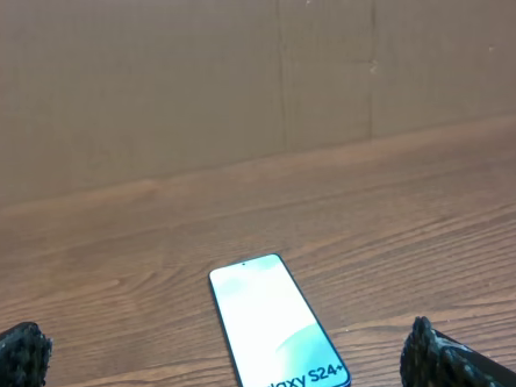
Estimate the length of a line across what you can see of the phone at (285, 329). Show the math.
Real size ~ 7.4 cm
Edges: (229, 346), (317, 321)
Size in the image = sqrt((317 - 229)**2 + (346 - 321)**2) = 91 px
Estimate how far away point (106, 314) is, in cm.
36.2
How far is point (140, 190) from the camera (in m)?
0.592
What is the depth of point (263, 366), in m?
0.278
